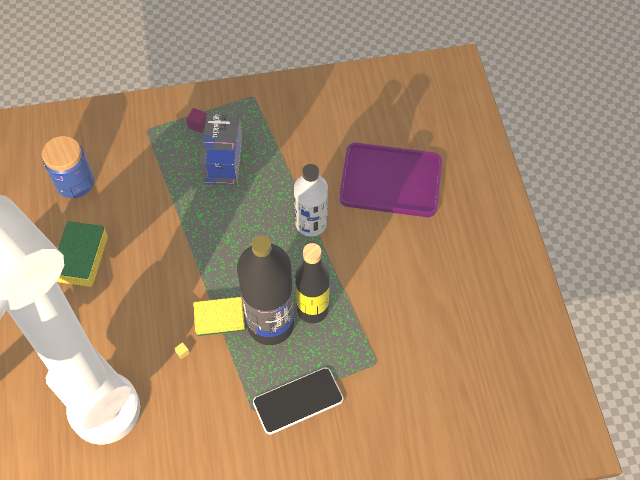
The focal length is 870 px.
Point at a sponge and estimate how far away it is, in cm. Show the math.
Pixel: (219, 316)
Edges: (217, 299), (220, 332)
Span in pixels = sqrt((220 - 217)^2 + (332 - 299)^2) = 33 px
Real span ≈ 6.3 cm
Depth = focal length * real span / span in pixels = 870 * 6.3 / 33 = 166.1 cm
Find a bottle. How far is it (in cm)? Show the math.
Pixel: (266, 291)
Edges: (241, 292), (291, 288)
Span in pixels = sqrt((291 - 241)^2 + (292 - 288)^2) = 50 px
Real span ≈ 8.4 cm
Depth = focal length * real span / span in pixels = 870 * 8.4 / 50 = 146.2 cm
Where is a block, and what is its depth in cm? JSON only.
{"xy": [196, 120], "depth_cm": 180.4}
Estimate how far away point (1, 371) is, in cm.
157.7
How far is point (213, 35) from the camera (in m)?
3.070
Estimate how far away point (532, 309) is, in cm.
163.9
